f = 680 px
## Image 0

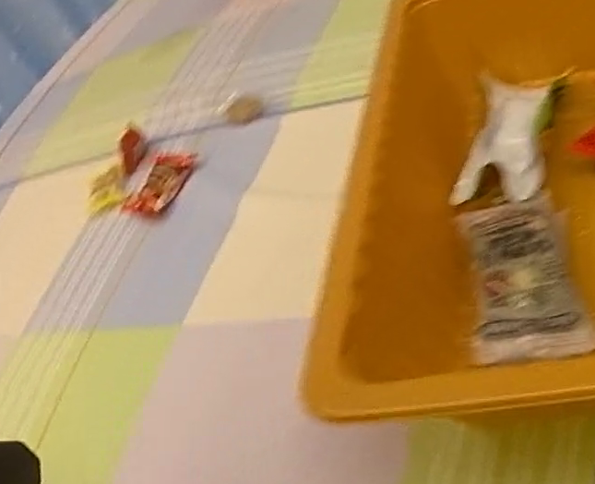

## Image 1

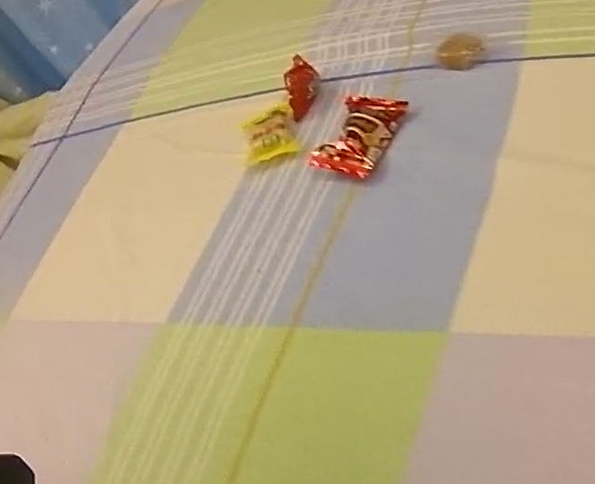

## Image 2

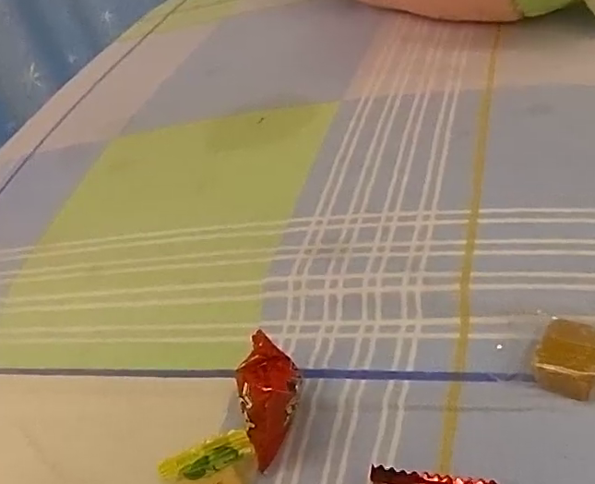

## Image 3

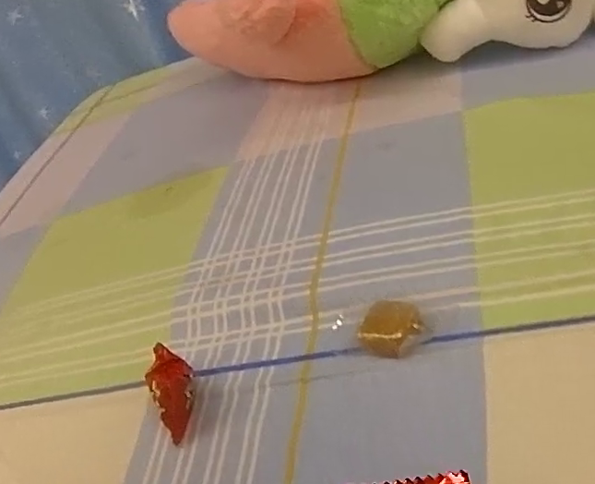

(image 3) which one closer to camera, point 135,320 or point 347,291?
Point 347,291
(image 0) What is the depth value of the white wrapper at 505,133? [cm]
31.2 cm
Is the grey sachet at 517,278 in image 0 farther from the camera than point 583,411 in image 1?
Yes
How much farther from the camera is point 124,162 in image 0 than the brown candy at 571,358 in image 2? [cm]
32.1 cm
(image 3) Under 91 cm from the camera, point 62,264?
Yes
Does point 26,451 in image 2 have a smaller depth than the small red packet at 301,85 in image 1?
Yes
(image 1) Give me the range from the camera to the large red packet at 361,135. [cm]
34.4 cm
